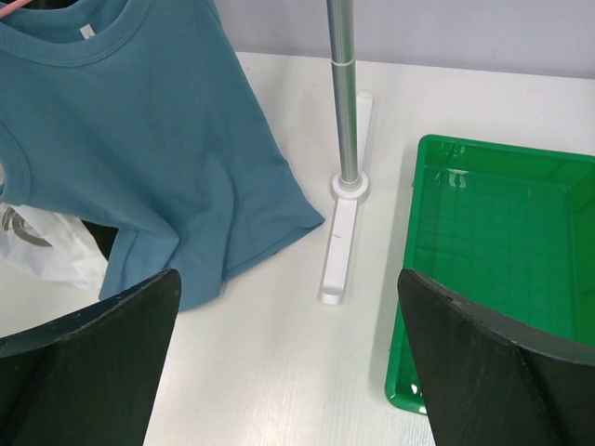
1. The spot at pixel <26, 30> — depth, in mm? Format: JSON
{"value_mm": 295}
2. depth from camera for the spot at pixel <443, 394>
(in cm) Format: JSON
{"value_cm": 10.6}
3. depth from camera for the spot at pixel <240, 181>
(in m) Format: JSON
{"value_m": 0.556}
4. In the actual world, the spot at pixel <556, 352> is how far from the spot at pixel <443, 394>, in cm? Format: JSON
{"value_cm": 4.4}
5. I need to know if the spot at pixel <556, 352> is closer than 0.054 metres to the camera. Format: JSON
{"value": false}
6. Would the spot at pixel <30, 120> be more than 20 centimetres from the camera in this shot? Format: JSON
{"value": true}
